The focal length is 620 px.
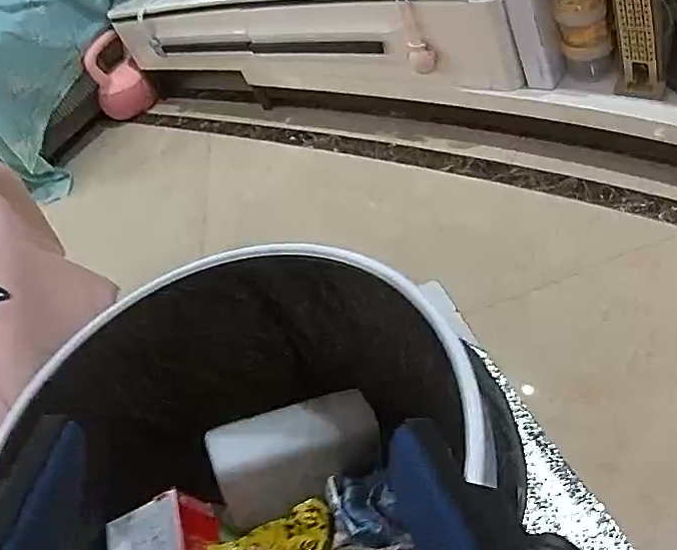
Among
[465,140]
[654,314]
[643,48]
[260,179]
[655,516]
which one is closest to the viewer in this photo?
[655,516]

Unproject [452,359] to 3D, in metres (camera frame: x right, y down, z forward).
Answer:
(0.034, 0.025, 0.180)

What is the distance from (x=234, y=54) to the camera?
1320 millimetres

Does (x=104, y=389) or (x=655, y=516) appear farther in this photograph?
(x=655, y=516)

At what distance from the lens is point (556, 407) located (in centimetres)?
69.5

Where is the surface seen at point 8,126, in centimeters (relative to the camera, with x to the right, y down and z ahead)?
(-88.7, -41.0, 147.5)

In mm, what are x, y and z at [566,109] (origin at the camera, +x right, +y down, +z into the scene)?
(367, -254, 907)

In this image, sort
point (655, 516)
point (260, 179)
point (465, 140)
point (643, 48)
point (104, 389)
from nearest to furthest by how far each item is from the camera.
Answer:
point (104, 389) < point (655, 516) < point (643, 48) < point (465, 140) < point (260, 179)

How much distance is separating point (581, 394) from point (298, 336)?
0.531m

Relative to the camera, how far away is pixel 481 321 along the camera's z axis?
82.4 centimetres

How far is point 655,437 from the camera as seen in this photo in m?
0.618

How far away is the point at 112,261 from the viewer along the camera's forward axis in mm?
1234

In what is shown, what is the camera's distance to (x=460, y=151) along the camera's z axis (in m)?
1.074

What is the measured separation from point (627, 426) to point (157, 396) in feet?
1.864

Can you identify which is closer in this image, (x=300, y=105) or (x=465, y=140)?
(x=465, y=140)

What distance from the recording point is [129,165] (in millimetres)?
1510

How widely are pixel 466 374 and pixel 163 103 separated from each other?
169.9 centimetres

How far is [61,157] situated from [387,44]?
3.717ft

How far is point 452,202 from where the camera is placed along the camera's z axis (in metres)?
0.999

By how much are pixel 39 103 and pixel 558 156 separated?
1.340 m

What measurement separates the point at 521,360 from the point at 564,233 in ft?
0.738

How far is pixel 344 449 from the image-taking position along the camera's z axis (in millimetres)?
274
